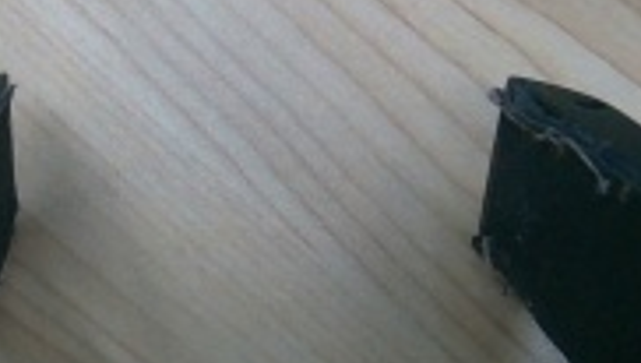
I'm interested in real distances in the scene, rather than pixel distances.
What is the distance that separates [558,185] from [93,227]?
0.191ft

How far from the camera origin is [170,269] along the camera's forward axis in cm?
10.3

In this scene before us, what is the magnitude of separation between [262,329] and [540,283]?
0.114ft

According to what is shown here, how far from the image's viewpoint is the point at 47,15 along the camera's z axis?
0.115 metres

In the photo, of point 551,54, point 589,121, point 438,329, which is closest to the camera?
point 589,121

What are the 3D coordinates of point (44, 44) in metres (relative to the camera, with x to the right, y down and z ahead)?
(-0.043, -0.021, 0.113)

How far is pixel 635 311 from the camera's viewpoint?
0.233 feet

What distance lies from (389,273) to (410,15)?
43mm

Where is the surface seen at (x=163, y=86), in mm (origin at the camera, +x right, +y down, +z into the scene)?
(-24, -14, 113)

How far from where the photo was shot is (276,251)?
10.6 centimetres

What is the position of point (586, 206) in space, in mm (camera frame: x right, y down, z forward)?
(24, 2, 77)

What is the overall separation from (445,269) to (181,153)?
39 mm

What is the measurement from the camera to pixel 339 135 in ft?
0.376

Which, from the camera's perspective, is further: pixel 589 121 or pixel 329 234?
pixel 329 234

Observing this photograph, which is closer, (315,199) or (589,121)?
(589,121)

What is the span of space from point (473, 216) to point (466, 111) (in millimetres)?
17

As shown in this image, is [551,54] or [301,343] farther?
[551,54]

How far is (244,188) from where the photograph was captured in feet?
0.358

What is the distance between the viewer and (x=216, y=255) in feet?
0.343

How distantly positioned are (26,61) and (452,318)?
0.233 ft

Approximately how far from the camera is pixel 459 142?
117 millimetres

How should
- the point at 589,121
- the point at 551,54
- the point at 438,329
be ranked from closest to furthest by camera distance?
1. the point at 589,121
2. the point at 438,329
3. the point at 551,54

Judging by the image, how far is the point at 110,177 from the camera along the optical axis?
106mm
